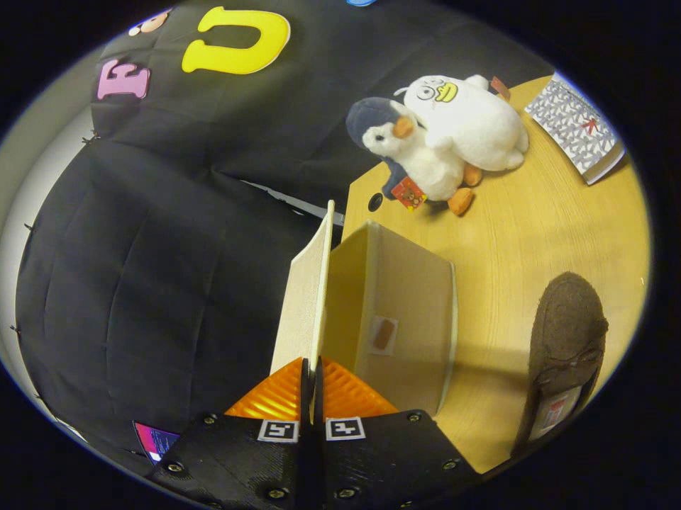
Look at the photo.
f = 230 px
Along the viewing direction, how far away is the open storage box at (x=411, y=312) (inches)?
8.9 in

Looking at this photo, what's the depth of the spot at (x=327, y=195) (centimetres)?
92.5 cm

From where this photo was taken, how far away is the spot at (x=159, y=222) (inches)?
27.2 in

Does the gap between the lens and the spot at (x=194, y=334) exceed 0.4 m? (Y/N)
Y

